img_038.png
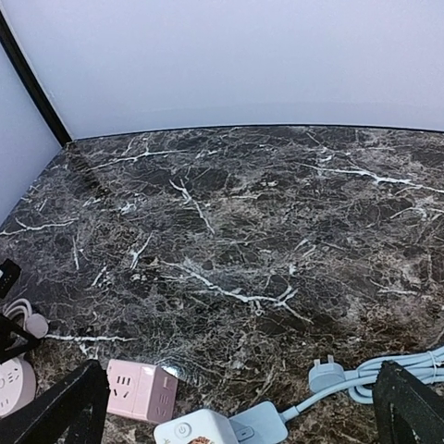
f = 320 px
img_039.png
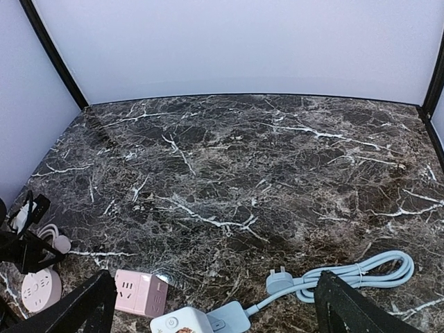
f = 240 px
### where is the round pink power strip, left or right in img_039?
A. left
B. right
A

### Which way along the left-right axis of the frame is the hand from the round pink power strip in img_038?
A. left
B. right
B

